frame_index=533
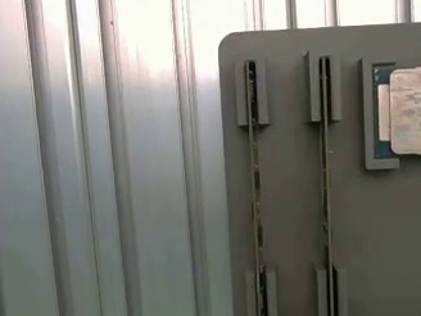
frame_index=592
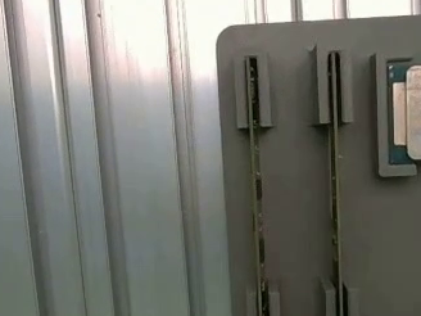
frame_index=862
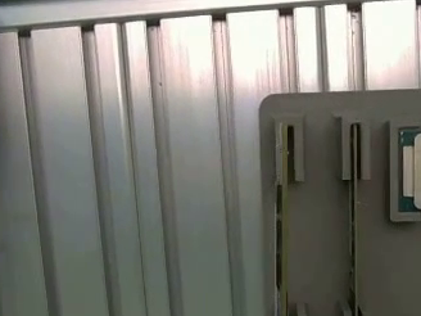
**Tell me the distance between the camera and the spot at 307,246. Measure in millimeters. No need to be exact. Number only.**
298

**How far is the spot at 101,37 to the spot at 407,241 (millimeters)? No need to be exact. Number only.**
222

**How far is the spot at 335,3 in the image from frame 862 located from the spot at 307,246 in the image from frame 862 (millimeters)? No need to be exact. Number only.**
145

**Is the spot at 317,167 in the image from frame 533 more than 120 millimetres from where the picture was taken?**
yes

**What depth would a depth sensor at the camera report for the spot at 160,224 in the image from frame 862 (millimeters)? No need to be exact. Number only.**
317

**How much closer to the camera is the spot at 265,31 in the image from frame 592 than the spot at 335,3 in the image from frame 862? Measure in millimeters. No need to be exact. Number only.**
55

